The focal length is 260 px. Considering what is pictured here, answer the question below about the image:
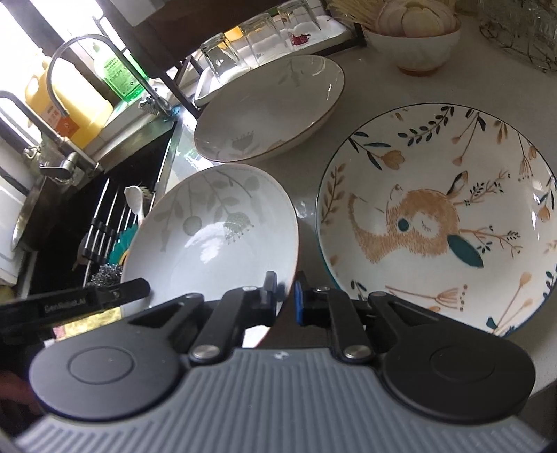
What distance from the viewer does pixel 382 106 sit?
0.797 ft

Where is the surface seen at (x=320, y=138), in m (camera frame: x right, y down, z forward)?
(0.038, -0.080, 0.254)

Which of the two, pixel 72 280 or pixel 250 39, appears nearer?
pixel 250 39

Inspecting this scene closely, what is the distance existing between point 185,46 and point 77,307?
41.4 cm

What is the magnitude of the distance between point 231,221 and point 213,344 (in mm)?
153

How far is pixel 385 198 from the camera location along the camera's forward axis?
0.18 meters

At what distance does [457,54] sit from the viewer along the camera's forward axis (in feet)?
0.79

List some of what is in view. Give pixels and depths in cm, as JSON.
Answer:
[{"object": "orange animal", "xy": [434, 216], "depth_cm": 16.1}, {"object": "small bowl", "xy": [413, 41], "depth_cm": 18.2}]

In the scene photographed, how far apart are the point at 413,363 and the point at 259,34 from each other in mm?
451

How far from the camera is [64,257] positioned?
0.64 meters

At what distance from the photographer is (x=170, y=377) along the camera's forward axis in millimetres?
43

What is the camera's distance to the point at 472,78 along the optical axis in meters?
0.21

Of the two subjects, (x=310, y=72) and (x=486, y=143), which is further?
(x=310, y=72)

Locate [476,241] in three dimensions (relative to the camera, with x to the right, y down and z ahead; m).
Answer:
(0.131, 0.017, 0.139)

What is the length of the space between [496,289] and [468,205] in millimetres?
65

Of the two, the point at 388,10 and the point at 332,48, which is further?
the point at 332,48

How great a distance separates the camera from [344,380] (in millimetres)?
46

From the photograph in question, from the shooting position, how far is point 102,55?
15.97 inches
